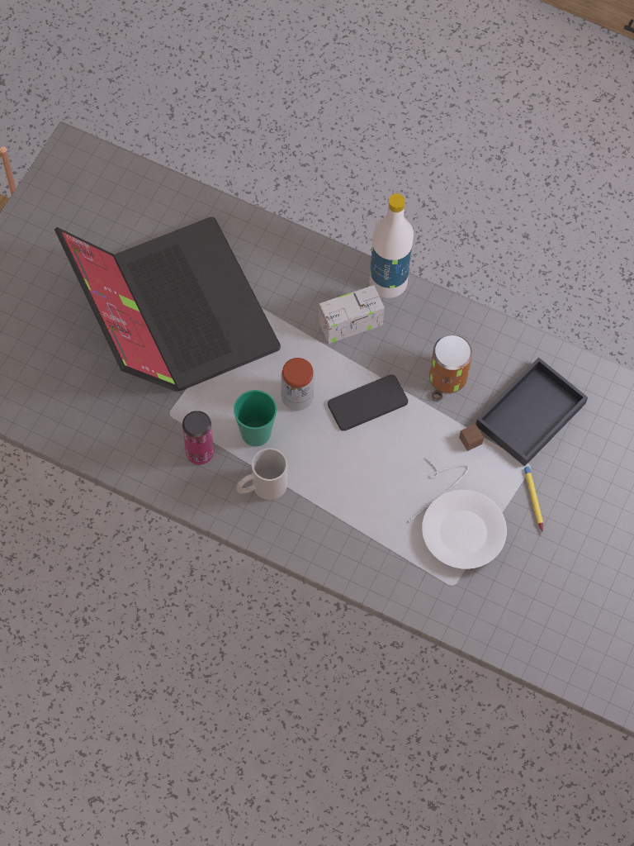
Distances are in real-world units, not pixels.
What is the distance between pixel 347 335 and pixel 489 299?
114.9 cm

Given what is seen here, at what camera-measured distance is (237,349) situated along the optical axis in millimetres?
3507

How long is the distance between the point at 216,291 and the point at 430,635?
0.807 m

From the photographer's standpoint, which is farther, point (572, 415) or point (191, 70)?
point (191, 70)

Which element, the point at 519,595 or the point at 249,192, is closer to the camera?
the point at 519,595

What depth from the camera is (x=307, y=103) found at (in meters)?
4.846

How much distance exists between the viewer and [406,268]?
349.9 centimetres

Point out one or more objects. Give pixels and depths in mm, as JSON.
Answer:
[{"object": "cup", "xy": [255, 416], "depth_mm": 3443}, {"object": "mug", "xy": [267, 474], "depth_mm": 3407}]

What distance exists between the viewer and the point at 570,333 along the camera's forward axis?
4570mm

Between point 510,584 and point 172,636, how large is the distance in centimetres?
114.6

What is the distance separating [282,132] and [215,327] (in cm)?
141.2

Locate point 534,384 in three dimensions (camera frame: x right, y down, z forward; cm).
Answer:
(41.9, -7.4, 349.6)

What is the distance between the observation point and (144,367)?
3.378 m

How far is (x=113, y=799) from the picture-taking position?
159.81 inches

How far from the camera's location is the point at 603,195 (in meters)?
4.741

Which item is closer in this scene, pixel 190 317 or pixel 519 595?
pixel 519 595

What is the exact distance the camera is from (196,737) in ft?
13.521

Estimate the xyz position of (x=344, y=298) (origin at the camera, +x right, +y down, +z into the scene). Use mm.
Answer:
(53, -239, 3489)
